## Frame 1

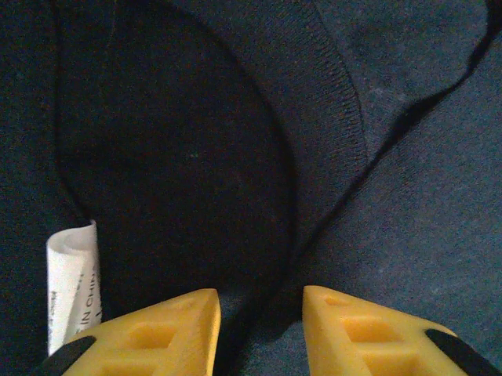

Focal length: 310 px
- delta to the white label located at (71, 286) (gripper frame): left by 48 mm; up by 17 mm; back by 12 mm
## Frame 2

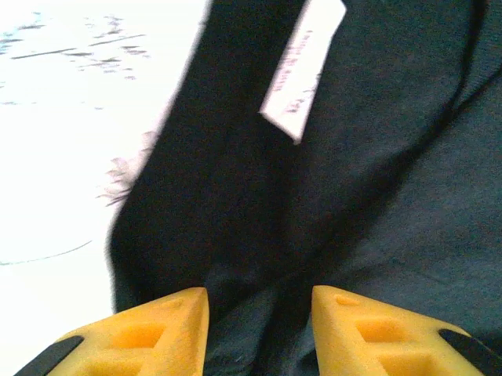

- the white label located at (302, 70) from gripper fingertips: 71 mm
